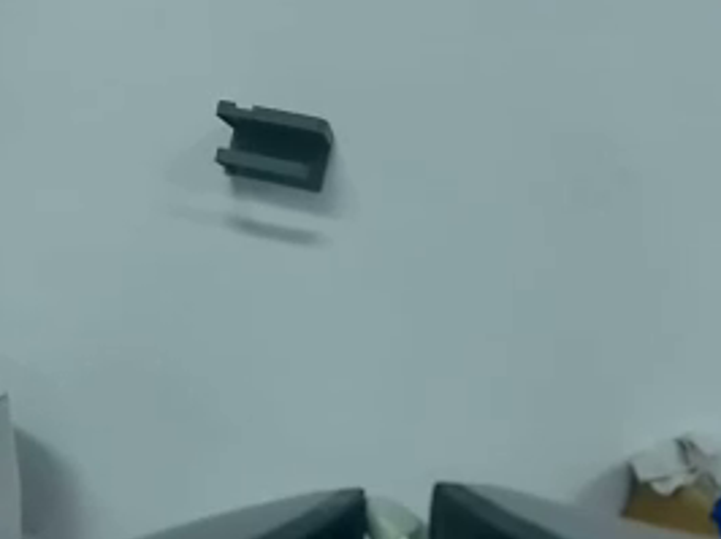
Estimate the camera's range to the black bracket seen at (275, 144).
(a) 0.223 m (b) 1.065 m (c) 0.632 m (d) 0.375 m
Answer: c
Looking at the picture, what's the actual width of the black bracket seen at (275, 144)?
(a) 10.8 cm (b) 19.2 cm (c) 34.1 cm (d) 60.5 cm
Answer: a
